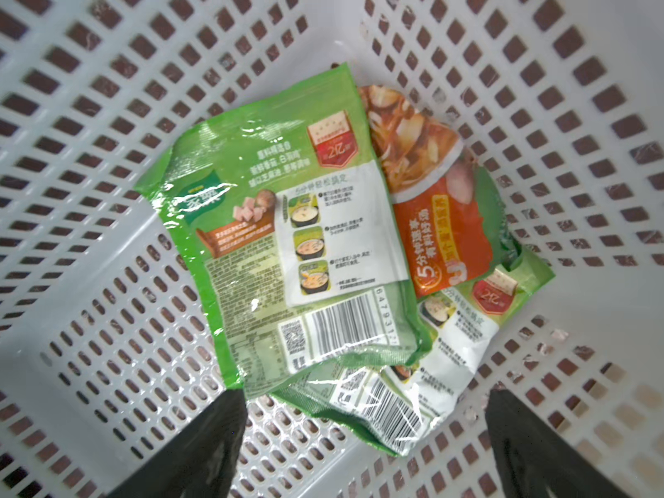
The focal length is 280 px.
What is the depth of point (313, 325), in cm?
14.9
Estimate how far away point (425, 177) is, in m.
0.136
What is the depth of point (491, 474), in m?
0.139
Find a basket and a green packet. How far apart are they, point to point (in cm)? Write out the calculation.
Basket: at (605, 101), depth ≈ 9.0 cm
Green packet: at (264, 191), depth ≈ 15.8 cm
Offset in the image plane ≈ 13.5 cm
Depth offset = 15.8 - 9.0 = 6.8 cm
Straight-line distance = √(offset in the image plane² + depth offset²) = √(13.5² + 6.8²) = 15.1 cm
